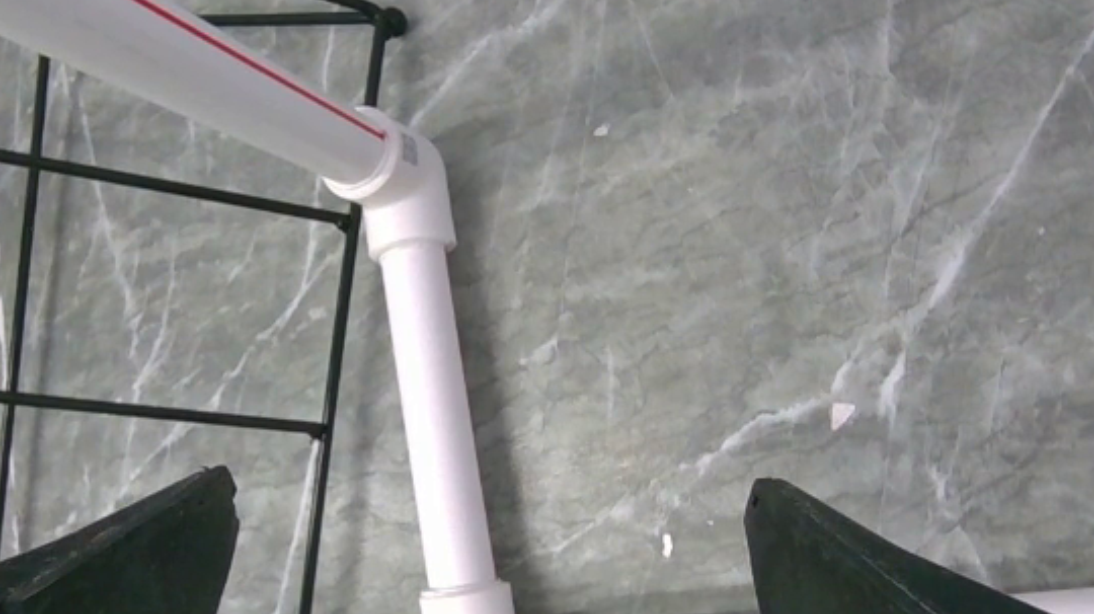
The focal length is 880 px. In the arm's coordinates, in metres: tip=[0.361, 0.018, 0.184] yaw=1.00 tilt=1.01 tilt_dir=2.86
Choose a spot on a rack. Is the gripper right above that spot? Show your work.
Rack: pixel (351, 13)
Spot straight below the gripper: (714, 470)
Offset right in the image ~ -0.145 m
Offset up in the image ~ 0.190 m
Image right, in the arm's axes = (cos(yaw), sin(yaw)) = (cos(1.00), sin(1.00)) = (0.540, 0.841)
Image up, in the arm's axes = (-sin(yaw), cos(yaw)) = (-0.841, 0.540)
Move = offset right * image right + offset up * image up = -0.145 * (0.540, 0.841) + 0.190 * (-0.841, 0.540) = (-0.238, -0.019) m
Goal = tip + move = (0.361, 0.018) + (-0.238, -0.019) = (0.123, -0.001) m
Length of the move = sqrt((-0.238)**2 + (-0.019)**2) = 0.239 m
Lined up (within 0.02 m)? 0.239 >= 0.02, so no
